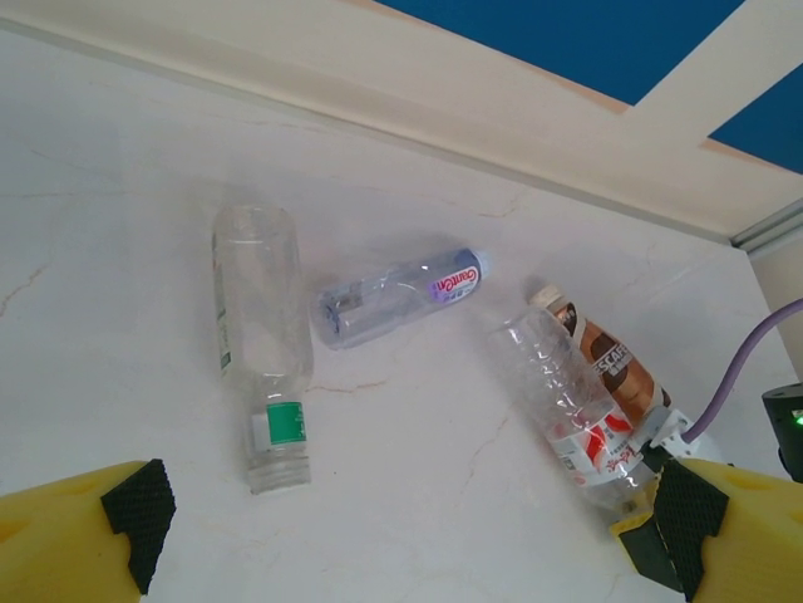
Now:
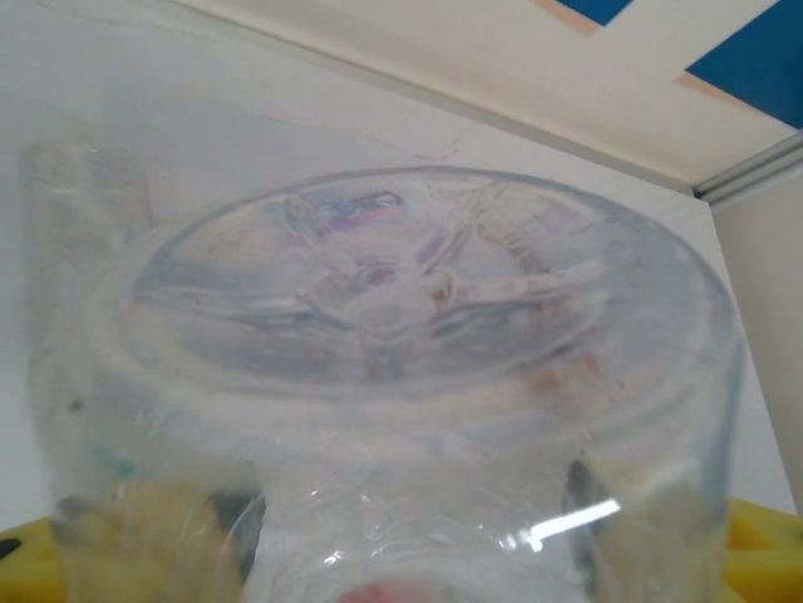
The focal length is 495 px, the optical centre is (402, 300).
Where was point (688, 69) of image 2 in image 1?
[710, 136]
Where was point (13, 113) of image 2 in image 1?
[196, 189]
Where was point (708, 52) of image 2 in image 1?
[725, 121]
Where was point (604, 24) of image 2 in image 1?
[633, 104]
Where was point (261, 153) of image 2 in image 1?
[363, 214]
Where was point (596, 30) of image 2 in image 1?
[627, 109]
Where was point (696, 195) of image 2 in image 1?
[734, 245]
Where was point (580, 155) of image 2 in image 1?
[620, 211]
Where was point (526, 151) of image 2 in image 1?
[573, 209]
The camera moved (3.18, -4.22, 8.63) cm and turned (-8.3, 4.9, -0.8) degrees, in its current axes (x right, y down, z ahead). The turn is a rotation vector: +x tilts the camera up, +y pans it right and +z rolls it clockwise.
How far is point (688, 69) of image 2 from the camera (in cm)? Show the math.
In image 1: (710, 136)
Lens distortion: small
With the camera's turn undone = (710, 136) rotated by (8.3, -4.9, 0.8) degrees = (673, 67)
Parallax in x = 673 − 688 = -15 px
Pixels from centre = 673 − 402 = 271 px
Depth = (focal length × move right − pixels from centre × move ahead) ÷ parallax = (495 × 3.18 − 271 × 8.63) ÷ (-15) = (1574.1 − 2338.73) ÷ (-15) = -764.63 ÷ (-15) = 51.0 cm
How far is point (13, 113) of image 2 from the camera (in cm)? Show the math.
In image 1: (196, 189)
Lens distortion: small
With the camera's turn undone = (196, 189) rotated by (8.3, -4.9, 0.8) degrees = (135, 101)
Parallax in x = 135 − 13 = 122 px
Pixels from centre = 135 − 402 = -267 px
Depth = (focal length × move right − pixels from centre × move ahead) ÷ parallax = (495 × 3.18 − (-267) × 8.63) ÷ 122 = (1574.1 − (-2304.21)) ÷ 122 = 3878.31 ÷ 122 = 31.8 cm
